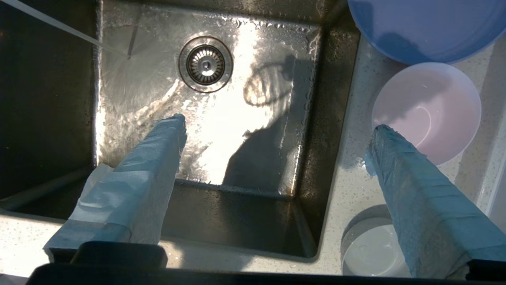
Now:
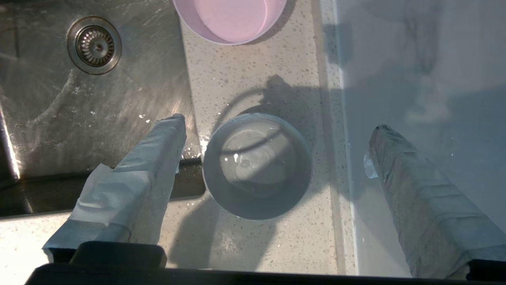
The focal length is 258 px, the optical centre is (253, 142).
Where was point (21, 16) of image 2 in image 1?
[145, 18]
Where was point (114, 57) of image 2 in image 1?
[221, 80]
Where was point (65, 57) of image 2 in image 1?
[174, 67]
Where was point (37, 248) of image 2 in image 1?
hidden
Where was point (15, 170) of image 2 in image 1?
[96, 158]
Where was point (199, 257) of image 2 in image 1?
out of view
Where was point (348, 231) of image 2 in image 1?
out of view
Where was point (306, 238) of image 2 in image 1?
out of view
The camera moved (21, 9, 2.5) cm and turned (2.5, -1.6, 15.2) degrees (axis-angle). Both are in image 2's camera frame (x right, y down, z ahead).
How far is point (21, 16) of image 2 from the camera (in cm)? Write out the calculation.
In image 1: (145, 18)
Lens distortion: small
Without the rotation = (145, 18) rotated by (-2.5, 1.6, -15.2) degrees = (129, 63)
Disparity in x = 129 - 21 = 108 px
Pixels from centre = 129 - 253 = -124 px
Depth = (focal length * move right - pixels from centre * move ahead) / disparity = (258 * 21 - (-124) * 2.5) / 108 = (5418 - (-310)) / 108 = 5728 / 108 = 53.0 cm
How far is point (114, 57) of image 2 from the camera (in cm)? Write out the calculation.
In image 1: (221, 80)
Lens distortion: small
Without the rotation = (221, 80) rotated by (-2.5, 1.6, -15.2) degrees = (215, 101)
Disparity in x = 215 - 114 = 101 px
Pixels from centre = 215 - 253 = -38 px
Depth = (focal length * move right - pixels from centre * move ahead) / disparity = (258 * 21 - (-38) * 2.5) / 101 = (5418 - (-95)) / 101 = 5513 / 101 = 54.6 cm
